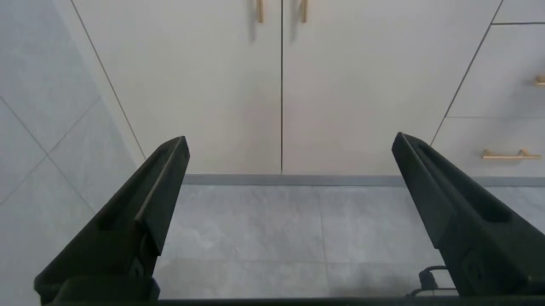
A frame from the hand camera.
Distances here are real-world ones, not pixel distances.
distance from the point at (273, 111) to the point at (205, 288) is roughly 513 mm
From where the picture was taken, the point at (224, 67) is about 629 mm away.
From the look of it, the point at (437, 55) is 601 mm from the camera.
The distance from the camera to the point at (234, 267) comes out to 794 mm.
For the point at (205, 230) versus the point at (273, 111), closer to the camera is the point at (273, 111).
